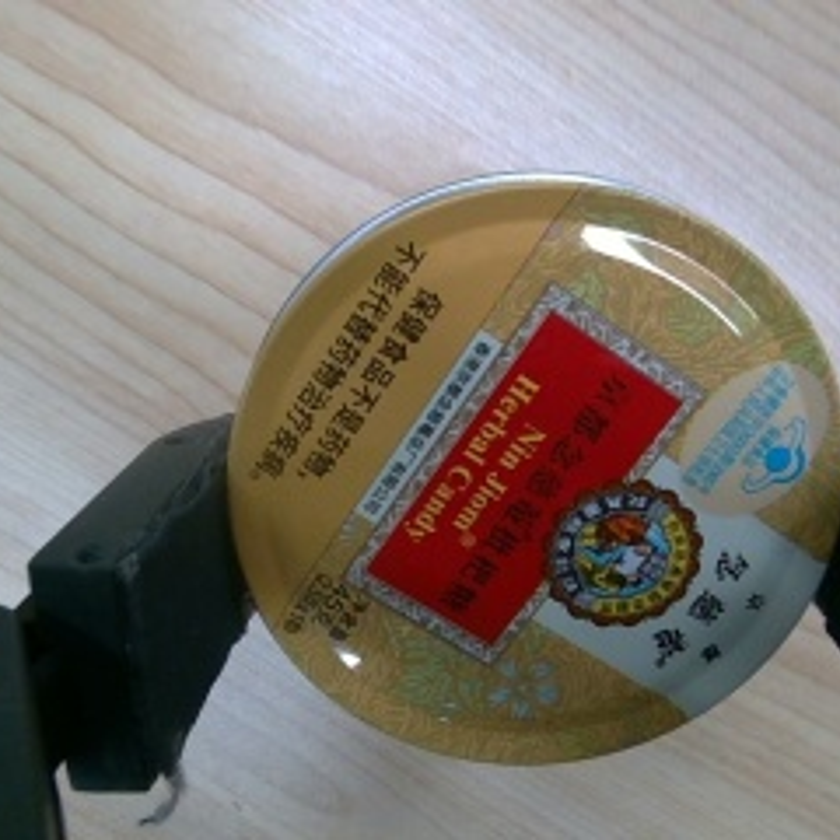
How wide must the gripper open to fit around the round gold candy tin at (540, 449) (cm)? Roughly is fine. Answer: 7cm
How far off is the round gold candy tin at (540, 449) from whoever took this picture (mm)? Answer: 80mm
